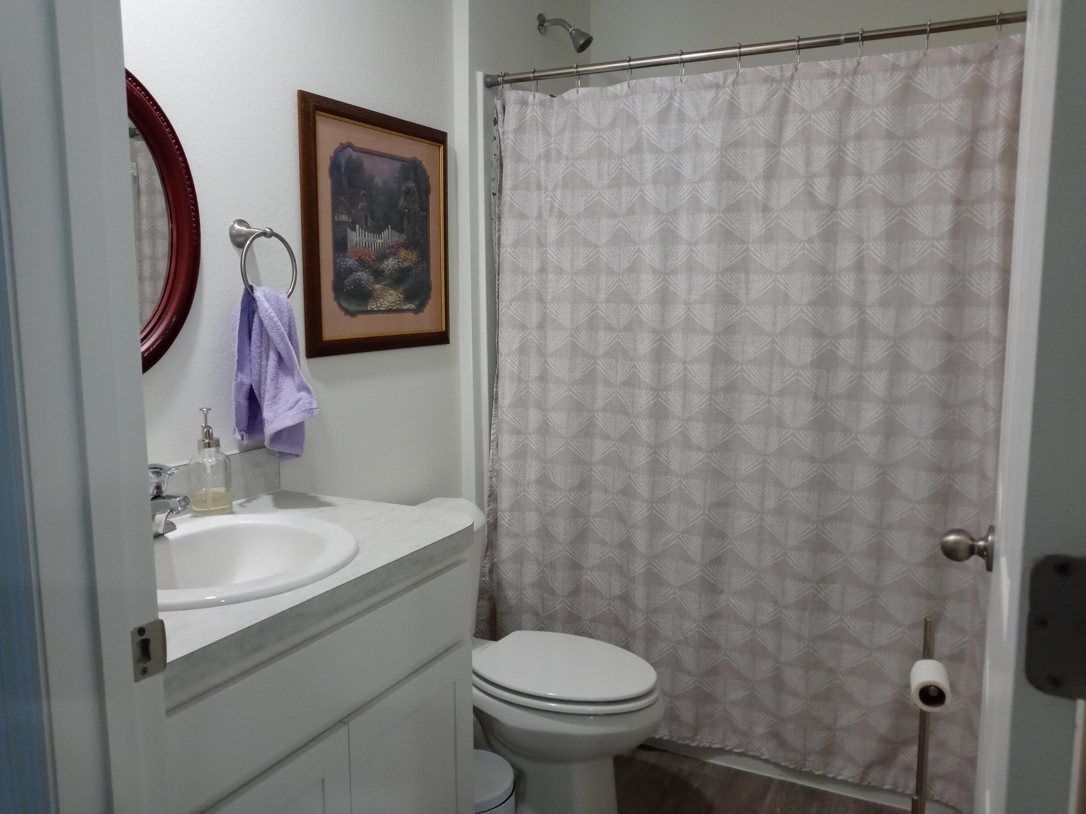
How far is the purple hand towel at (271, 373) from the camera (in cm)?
188.5
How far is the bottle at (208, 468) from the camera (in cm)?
174.0
